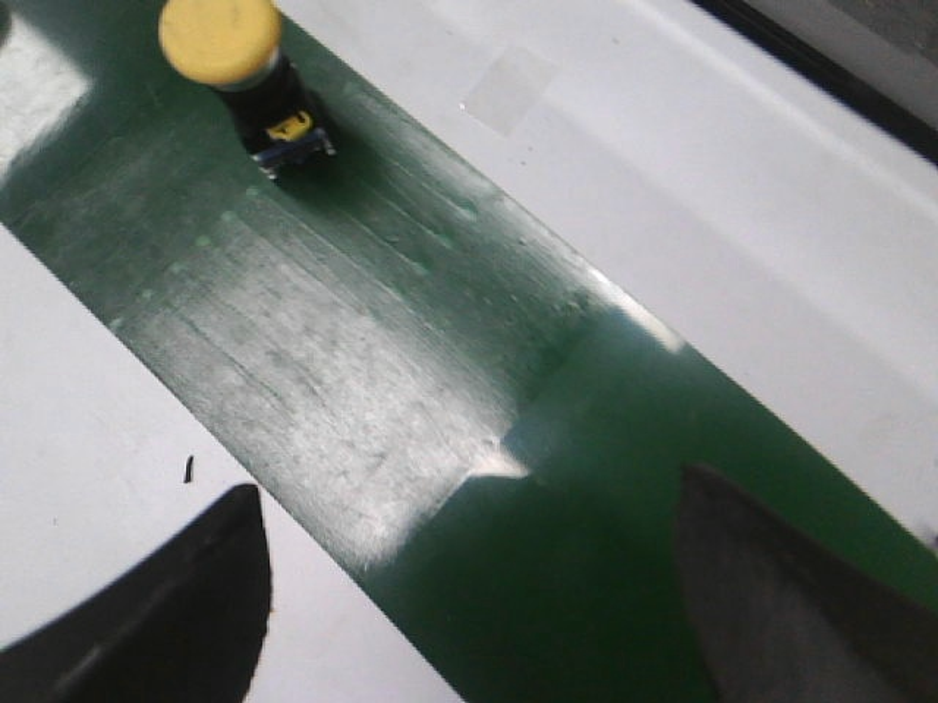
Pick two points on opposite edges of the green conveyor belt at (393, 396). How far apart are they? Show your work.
Physical size ≈ 14.3 cm
Opposite edges: (293, 513), (541, 226)
Size in pixels = √((541 - 293)² + (513 - 226)²) = 379 px
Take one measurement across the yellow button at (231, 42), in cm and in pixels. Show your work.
Physical size ≈ 3.1 cm
Opposite edges: (160, 42), (279, 42)
Size in pixels = 279 - 160 = 119 px
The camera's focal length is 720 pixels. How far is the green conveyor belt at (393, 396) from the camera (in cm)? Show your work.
Depth = focal length · physical size / size in pixels = 720 · 14.3 / 379 = 27.2 cm
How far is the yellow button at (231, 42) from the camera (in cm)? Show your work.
Depth = focal length · physical size / size in pixels = 720 · 3.1 / 119 = 18.8 cm
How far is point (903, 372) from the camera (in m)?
0.335
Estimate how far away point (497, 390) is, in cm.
26.8
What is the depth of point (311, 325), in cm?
27.8
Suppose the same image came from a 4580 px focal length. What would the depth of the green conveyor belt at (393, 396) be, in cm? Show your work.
Depth = focal length · physical size / size in pixels = 4580 · 14.3 / 379 = 172.8 cm
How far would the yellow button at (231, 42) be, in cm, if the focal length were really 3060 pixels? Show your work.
Depth = focal length · physical size / size in pixels = 3060 · 3.1 / 119 = 79.7 cm
